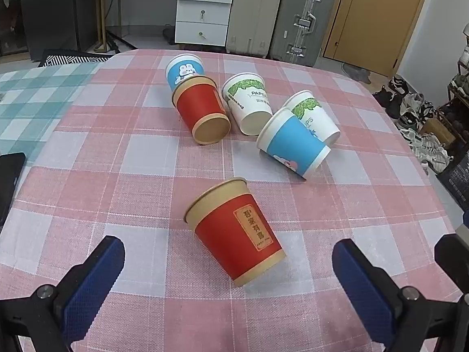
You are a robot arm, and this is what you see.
the red paper cup at <238, 233> major axis length - 9 cm.
the red paper cup at <238, 233> real width - 6 cm.
the blue rabbit cup at <184, 69> distance to camera - 39 cm.
viewer distance to the pink checked tablecloth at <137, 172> - 31 cm.
